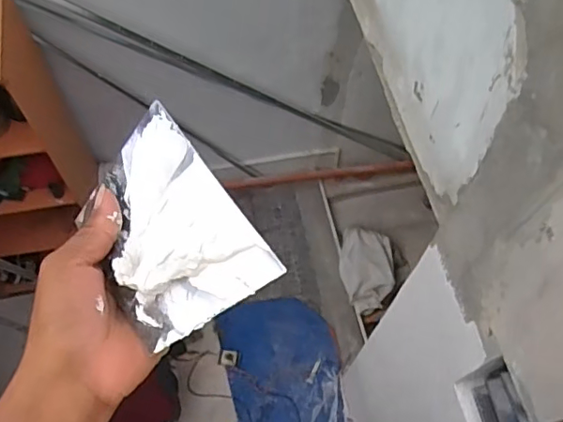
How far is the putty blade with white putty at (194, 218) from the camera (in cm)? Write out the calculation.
Edges: (152, 102), (281, 276)
Physical size ≈ 13.3 cm
Size in the image = sqrt((281 - 152)^2 + (276 - 102)^2) = 217 px
Focal length ≈ 550 px
Distance from the camera = focal length * physical size / size in the image = 550 * 13.3 / 217 = 33.7 cm
